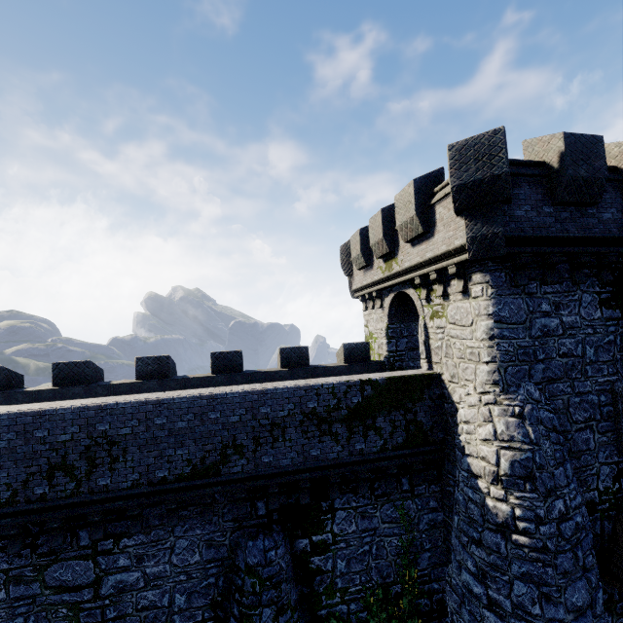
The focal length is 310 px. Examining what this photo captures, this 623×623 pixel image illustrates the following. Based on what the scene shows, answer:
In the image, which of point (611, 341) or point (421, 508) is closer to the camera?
point (611, 341)

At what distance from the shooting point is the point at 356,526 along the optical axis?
34.4 feet

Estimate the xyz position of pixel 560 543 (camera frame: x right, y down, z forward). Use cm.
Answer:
(611, 570, 765)

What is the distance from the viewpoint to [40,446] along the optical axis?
8.42 meters

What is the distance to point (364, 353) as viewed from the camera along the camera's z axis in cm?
1493

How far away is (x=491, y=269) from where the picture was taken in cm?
872

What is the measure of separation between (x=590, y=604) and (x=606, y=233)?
960 centimetres

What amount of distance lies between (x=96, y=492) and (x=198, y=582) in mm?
4145

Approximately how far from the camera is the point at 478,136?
8086 mm

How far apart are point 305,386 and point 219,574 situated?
6.25 meters

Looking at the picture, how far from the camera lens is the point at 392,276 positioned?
13234 mm

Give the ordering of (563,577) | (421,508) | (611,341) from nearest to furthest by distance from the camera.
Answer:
(563,577)
(611,341)
(421,508)

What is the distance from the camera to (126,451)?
8.82 m

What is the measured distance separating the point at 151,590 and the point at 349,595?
6.19 m

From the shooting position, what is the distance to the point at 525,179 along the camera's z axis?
8453 mm

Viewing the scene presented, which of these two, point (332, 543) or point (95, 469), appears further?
point (332, 543)

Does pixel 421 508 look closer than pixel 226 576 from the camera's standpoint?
No

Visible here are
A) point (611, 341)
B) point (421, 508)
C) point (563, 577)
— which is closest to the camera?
point (563, 577)

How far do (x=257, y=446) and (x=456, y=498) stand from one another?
251 inches

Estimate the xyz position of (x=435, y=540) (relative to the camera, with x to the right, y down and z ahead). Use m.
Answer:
(4.39, 8.11, 11.02)

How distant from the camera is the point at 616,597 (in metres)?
8.70

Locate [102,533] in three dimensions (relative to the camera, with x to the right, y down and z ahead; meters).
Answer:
(-5.93, 6.31, 8.84)

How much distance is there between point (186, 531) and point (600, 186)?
1536 centimetres
